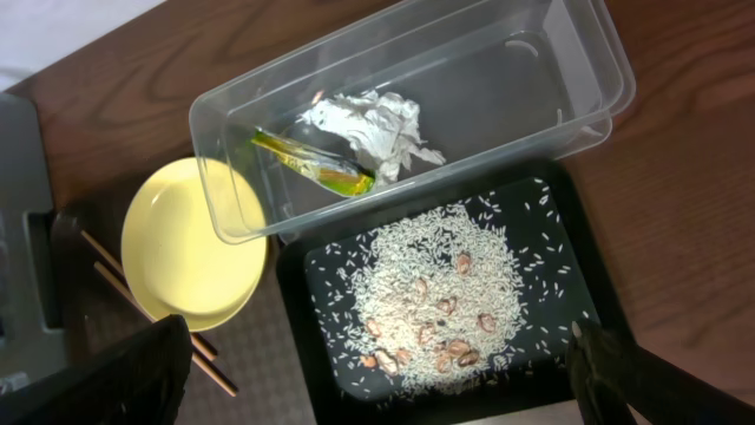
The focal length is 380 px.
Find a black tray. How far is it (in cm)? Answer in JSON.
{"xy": [514, 187], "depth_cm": 34.7}
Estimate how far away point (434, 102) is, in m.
0.373
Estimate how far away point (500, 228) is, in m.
0.347
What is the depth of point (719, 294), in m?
0.303
